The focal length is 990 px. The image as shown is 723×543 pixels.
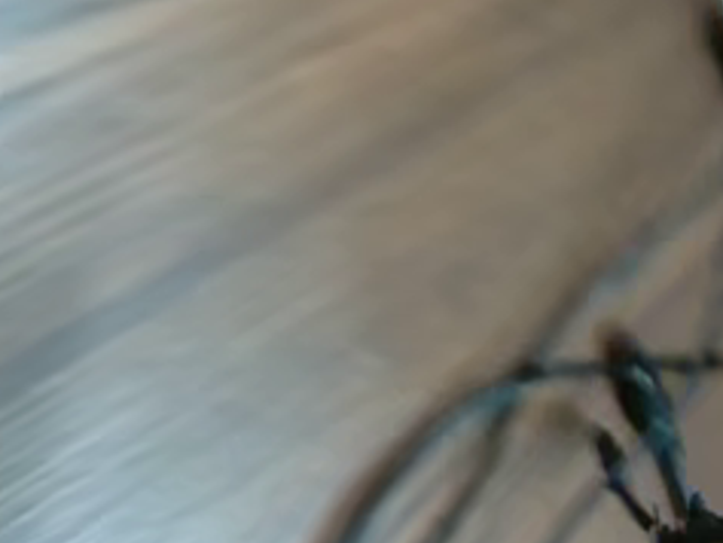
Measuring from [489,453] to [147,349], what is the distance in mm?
127

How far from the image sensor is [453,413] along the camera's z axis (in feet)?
1.077

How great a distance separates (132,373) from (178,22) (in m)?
0.096

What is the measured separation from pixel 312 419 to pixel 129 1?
133 mm

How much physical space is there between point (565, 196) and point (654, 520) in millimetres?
129

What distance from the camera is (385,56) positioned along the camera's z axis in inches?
11.53

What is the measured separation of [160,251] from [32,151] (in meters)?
0.045

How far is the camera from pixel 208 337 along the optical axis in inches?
10.92

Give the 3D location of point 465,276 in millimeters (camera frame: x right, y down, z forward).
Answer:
(31, 1, 322)

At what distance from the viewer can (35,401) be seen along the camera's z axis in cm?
25.3

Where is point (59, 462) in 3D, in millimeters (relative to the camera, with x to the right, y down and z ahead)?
(-81, 51, 259)

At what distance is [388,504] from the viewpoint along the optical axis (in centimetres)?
32.0

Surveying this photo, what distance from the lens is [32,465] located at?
255 millimetres

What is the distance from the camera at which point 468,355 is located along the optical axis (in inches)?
12.90

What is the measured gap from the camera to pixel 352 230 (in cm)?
29.7

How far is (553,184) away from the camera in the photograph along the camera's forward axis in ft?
1.100

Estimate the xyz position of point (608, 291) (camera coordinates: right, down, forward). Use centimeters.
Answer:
(8.2, 0.6, 35.6)

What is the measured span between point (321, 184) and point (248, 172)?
2.4cm
